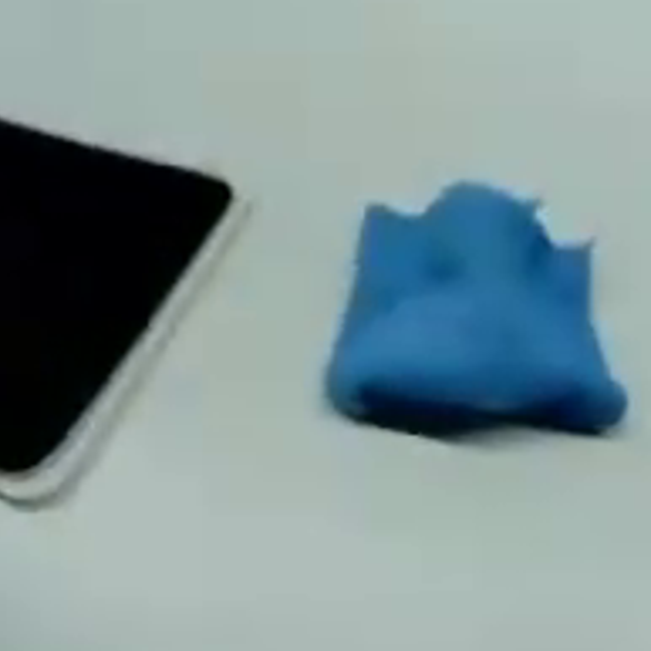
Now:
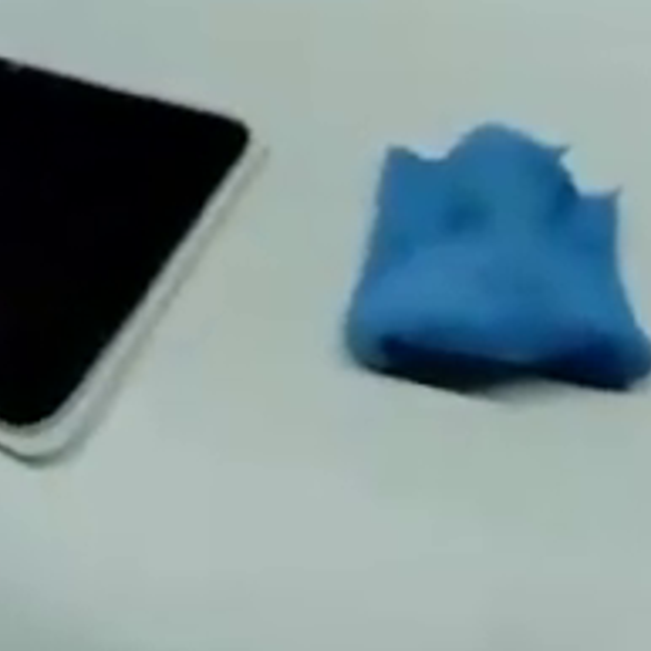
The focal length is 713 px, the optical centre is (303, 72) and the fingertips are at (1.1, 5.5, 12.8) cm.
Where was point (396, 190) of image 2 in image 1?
[375, 246]
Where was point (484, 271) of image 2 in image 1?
[462, 322]
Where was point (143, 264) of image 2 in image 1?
[132, 315]
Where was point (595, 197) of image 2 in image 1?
[569, 249]
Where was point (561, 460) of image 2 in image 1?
[540, 502]
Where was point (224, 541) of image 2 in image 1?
[211, 580]
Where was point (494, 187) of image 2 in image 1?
[471, 241]
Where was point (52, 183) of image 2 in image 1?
[42, 238]
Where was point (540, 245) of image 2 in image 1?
[518, 296]
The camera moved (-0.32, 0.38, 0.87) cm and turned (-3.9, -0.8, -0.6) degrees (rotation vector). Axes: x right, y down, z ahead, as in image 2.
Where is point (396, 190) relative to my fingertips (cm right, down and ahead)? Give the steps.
Same point in image 1: (375, 246)
Lens distortion: too large to triangulate
Depth by eye ≈ 25.8 cm
Right of the camera = (x − centre x) × depth ÷ focal length = (396 − 303) × 25.8 ÷ 713 = 3.4 cm
Down from the camera = (y − centre y) × depth ÷ focal length = (190 − 72) × 25.8 ÷ 713 = 4.3 cm
Offset = (right, down, depth) − fingertips = (3.4, 4.3, 25.8) − (1.1, 5.5, 12.8) = (2.3, -1.2, 13.0) cm
If I closed now, would that point be between the fingertips? no
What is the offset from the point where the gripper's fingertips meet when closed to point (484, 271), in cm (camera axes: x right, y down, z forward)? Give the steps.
Same point in image 1: (462, 322)
Lens distortion: large, but it mostly cancels out here
Corrected for the turn = (462, 322) rotated by (3.9, 0.8, 0.6) degrees = (467, 271)
Disparity in x = 467 − 484 = -17 px
Pixels from centre = 467 − 303 = 164 px
Depth = (focal length × move right − pixels from centre × move ahead) ÷ disparity = (713 × (-0.32) − 164 × 0.87) ÷ (-17) = (-228.16 − 142.68) ÷ (-17) = -370.84 ÷ (-17) = 21.8 cm
Right of the camera ≈ 5.8 cm
Down from the camera ≈ 6.4 cm
Offset = (right, down, depth) − fingertips = (5.8, 6.4, 21.8) − (1.1, 5.5, 12.8) = (4.7, 0.9, 9.0) cm
If I closed now, would that point be between the fingertips? no
